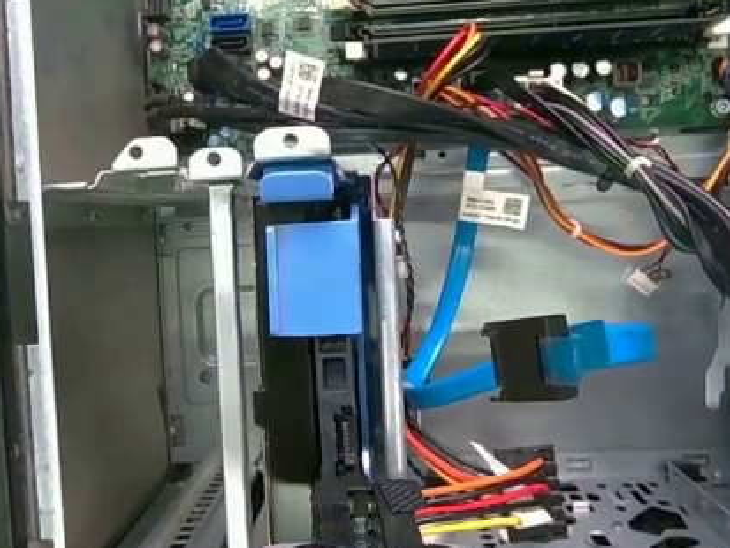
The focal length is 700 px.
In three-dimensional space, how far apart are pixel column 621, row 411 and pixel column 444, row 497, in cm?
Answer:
About 17.8 cm apart.
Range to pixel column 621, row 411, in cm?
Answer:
32.3 cm.
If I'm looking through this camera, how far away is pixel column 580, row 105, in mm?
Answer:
About 246 mm.
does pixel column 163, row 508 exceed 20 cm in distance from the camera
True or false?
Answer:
True.
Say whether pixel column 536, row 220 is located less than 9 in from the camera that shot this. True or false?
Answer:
False.
